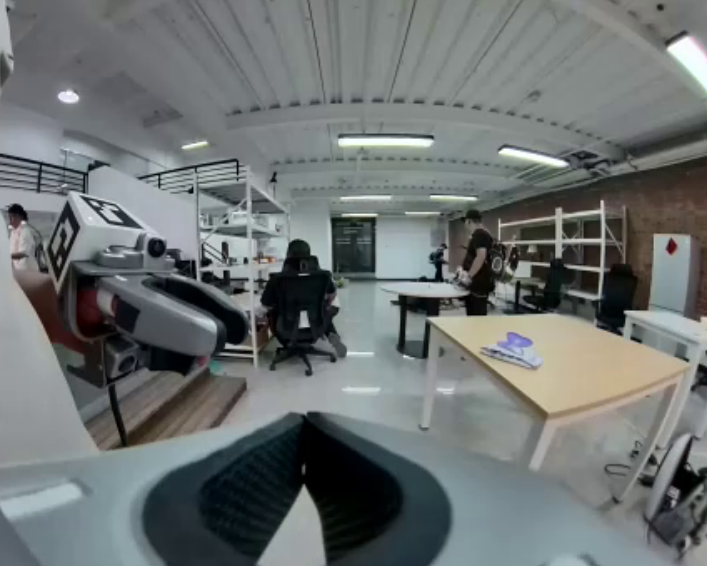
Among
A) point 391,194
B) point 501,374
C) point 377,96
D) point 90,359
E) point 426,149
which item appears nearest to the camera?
point 90,359

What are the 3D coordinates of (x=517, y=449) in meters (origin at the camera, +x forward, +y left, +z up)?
(1.337, -1.093, -1.035)

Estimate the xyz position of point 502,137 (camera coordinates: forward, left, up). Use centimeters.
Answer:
(346.9, -239.0, 222.2)

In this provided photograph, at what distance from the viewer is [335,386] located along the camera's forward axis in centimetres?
215.2

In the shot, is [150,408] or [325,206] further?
[325,206]

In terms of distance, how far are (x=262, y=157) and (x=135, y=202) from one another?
4.505m

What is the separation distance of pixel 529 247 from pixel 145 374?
6.688 m

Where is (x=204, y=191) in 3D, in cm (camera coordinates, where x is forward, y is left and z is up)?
(236.3, 160.3, 103.5)

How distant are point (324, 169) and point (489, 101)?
302.8 cm

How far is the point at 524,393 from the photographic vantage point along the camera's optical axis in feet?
2.157

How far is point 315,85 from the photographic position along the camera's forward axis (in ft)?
7.498

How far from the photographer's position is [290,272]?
7.022 ft

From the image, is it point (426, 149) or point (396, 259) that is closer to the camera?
point (426, 149)

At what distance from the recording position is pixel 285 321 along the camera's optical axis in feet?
7.522

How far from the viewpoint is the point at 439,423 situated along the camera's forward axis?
5.514 feet

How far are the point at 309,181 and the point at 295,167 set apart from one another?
0.828 metres

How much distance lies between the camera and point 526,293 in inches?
197.10

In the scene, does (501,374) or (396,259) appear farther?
(396,259)

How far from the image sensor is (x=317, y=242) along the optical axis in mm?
5911

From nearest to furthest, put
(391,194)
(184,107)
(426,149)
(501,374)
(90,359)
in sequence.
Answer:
(90,359), (501,374), (184,107), (426,149), (391,194)

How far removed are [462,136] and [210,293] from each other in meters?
4.457

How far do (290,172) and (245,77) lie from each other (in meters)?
2.629

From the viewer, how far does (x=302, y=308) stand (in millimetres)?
2279
